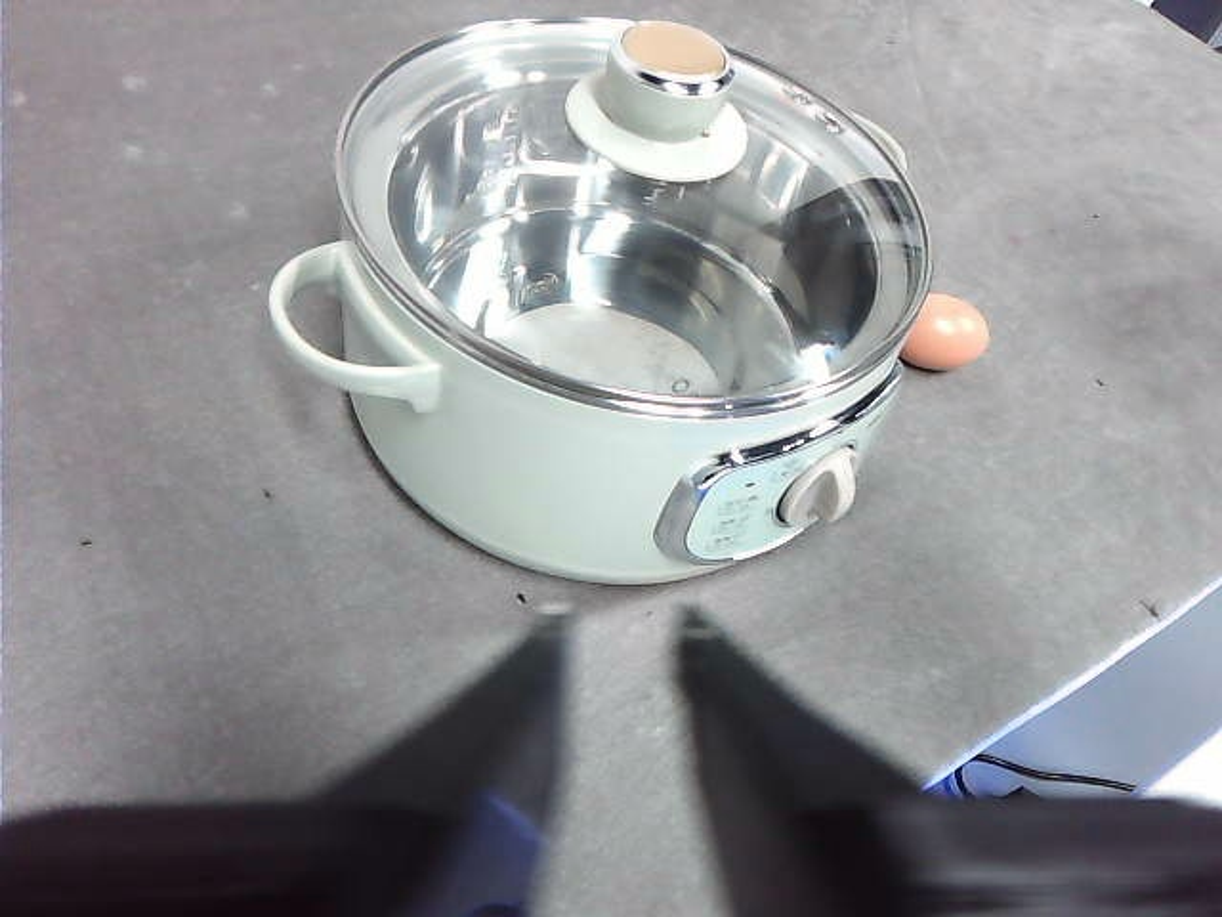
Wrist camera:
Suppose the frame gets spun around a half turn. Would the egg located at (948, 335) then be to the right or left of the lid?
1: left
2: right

1

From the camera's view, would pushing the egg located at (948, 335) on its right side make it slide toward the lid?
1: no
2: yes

2

